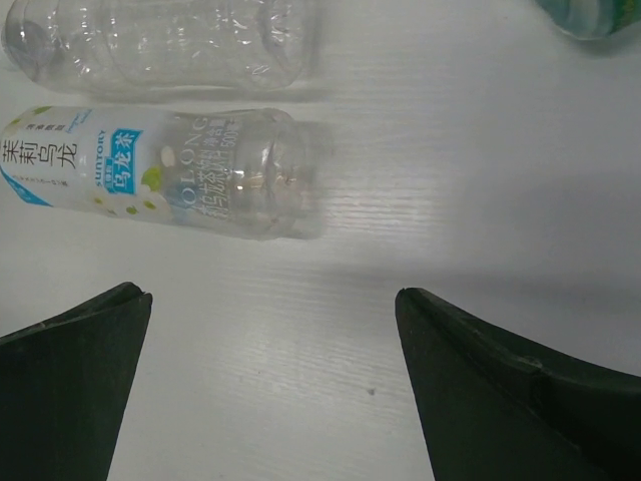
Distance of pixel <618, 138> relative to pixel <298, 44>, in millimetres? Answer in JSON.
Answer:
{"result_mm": 158}
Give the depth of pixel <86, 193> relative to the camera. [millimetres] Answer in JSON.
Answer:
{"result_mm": 219}
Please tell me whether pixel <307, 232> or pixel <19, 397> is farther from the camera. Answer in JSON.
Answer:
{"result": "pixel <307, 232>"}
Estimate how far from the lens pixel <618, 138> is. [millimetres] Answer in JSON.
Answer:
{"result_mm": 203}
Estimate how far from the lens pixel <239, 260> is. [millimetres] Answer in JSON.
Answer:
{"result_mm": 258}
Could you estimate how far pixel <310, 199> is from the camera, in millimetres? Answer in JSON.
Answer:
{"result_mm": 243}
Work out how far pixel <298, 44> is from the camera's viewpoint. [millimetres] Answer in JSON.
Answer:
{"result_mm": 232}
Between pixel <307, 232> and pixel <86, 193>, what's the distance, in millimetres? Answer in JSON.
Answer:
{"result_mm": 122}
